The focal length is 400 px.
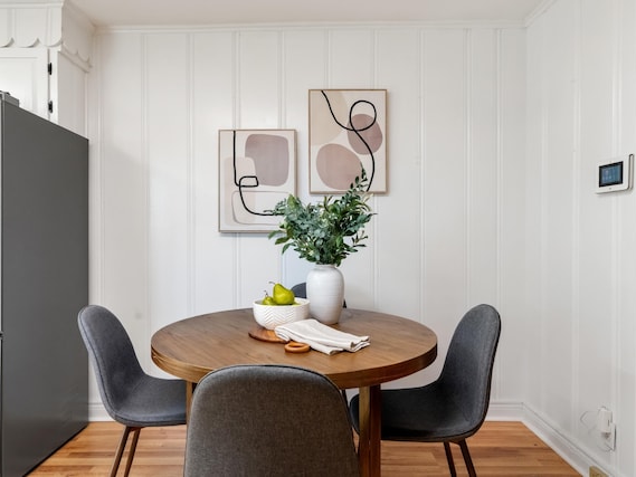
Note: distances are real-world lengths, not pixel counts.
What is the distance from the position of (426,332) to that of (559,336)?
1.11m

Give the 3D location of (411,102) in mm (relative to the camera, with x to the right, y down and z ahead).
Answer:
(599, -874, 2611)

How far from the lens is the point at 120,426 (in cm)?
244

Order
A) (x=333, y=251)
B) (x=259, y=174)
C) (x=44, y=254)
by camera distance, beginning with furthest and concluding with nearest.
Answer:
(x=259, y=174), (x=44, y=254), (x=333, y=251)

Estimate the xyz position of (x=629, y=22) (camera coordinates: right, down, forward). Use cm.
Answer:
(133, -92, 177)

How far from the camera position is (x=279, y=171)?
2.56 m

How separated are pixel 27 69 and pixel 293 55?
156 cm

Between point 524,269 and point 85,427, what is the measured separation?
2921mm

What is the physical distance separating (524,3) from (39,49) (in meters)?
2.84

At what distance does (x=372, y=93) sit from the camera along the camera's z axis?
101 inches

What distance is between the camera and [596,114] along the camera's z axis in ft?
6.49

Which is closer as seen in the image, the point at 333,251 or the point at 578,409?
the point at 333,251

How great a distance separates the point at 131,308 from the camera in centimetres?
259

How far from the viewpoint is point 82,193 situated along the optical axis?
8.06 feet

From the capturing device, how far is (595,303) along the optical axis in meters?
1.98

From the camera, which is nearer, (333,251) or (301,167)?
(333,251)

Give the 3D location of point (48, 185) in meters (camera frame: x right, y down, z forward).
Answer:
(-1.44, -0.28, 2.10)

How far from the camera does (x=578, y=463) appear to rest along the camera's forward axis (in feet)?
6.76

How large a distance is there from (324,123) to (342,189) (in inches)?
17.1

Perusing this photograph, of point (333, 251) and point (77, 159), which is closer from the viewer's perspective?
point (333, 251)

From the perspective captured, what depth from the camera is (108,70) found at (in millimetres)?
2573

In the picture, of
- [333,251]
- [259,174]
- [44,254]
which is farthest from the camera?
[259,174]

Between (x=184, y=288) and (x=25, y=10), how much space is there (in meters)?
1.86
